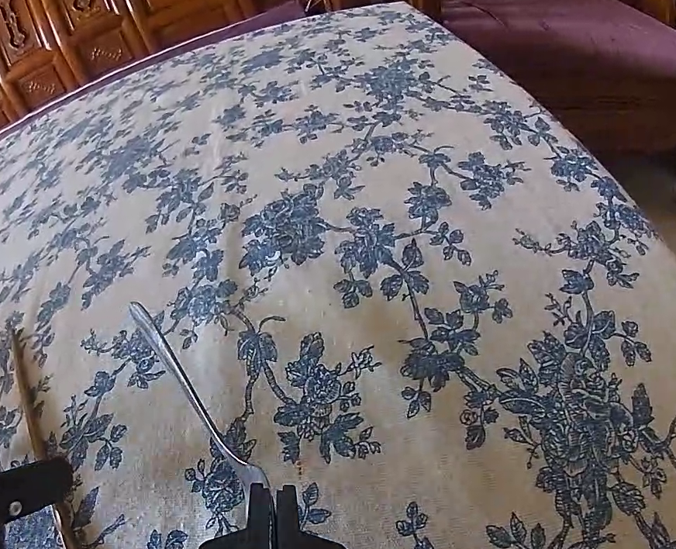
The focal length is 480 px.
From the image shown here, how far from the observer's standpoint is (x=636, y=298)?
18.8 centimetres

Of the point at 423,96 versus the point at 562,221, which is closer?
the point at 562,221

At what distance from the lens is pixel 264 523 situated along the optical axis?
0.095m

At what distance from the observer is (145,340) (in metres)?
0.221

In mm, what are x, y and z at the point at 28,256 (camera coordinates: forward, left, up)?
(312, 233, 25)

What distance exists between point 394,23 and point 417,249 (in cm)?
39.8

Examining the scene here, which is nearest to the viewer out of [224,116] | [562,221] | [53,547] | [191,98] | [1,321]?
[53,547]

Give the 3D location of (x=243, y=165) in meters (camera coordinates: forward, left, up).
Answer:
(0.319, 0.062, 0.076)

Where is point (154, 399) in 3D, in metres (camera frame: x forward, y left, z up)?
(0.194, 0.081, -0.054)

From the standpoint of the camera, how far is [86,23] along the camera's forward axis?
1044mm

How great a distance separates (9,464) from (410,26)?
1.785 feet

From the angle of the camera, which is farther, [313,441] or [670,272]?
[670,272]

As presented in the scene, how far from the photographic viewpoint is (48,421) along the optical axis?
7.73 inches

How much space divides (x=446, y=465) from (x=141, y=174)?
30.4cm

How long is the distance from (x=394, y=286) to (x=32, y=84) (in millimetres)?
1371

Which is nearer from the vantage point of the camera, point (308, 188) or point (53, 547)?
point (53, 547)

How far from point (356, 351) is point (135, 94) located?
0.476 m

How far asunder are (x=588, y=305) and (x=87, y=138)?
19.05 inches

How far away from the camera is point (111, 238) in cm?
29.5

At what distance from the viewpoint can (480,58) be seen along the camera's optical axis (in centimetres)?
39.6

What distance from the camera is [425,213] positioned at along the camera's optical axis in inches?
9.73

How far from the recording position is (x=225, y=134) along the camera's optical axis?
362 mm

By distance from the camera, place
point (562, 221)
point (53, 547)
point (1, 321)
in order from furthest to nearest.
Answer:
point (1, 321)
point (562, 221)
point (53, 547)
